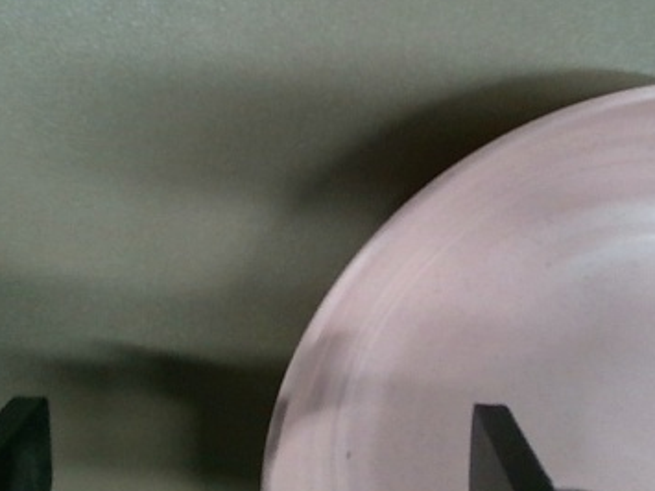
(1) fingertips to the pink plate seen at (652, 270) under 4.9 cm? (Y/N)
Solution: N
